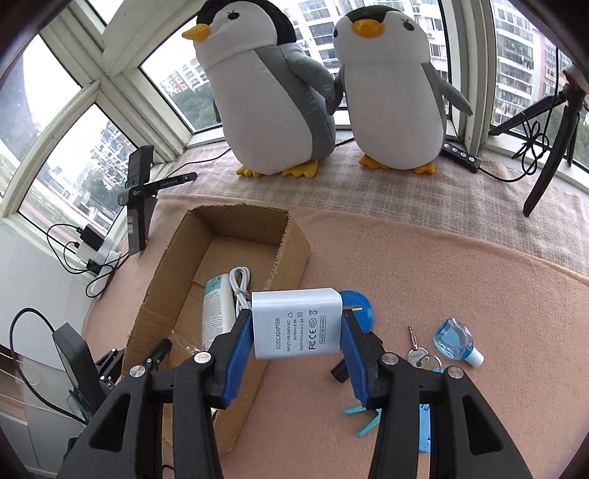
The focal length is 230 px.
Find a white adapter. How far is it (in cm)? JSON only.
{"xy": [296, 320], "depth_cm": 10.6}
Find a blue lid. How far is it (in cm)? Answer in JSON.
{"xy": [361, 301], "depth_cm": 19.8}
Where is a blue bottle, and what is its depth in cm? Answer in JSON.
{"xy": [454, 339], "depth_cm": 15.2}
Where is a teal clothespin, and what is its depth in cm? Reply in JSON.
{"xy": [369, 425], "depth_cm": 14.5}
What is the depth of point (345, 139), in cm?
33.2
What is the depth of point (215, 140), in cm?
49.3
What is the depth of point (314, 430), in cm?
16.7
